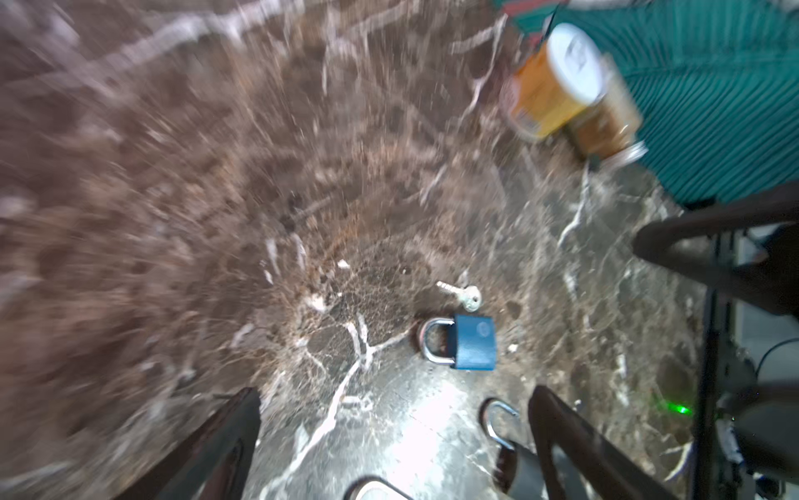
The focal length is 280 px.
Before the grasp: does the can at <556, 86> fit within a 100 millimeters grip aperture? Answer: yes
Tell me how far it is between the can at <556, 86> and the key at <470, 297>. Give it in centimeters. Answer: 19.6
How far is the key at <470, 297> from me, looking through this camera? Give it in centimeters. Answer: 23.2
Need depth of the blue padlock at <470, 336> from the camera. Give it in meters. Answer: 0.209
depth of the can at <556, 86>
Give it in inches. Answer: 10.0
